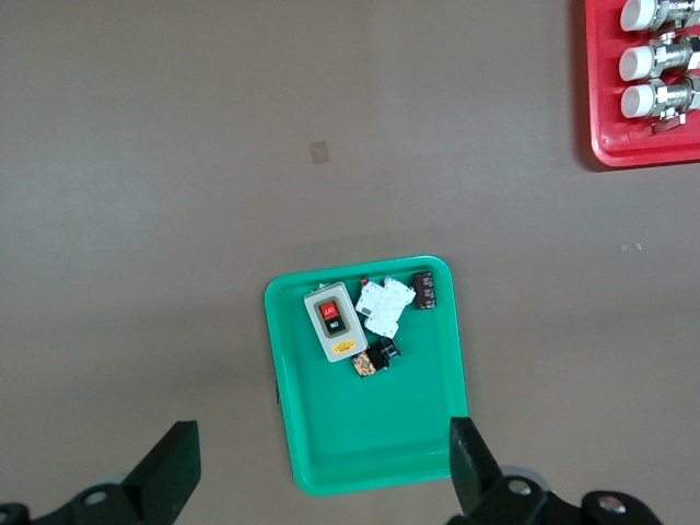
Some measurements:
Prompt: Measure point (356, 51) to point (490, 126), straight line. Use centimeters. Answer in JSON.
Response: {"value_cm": 21}

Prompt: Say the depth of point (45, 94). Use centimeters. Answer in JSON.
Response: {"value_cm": 57}

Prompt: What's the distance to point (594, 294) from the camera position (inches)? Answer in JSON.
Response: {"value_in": 25}

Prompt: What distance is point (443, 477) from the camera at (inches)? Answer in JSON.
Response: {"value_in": 24}

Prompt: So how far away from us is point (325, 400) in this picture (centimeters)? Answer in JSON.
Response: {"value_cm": 63}

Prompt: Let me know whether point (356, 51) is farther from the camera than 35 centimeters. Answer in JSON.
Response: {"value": true}

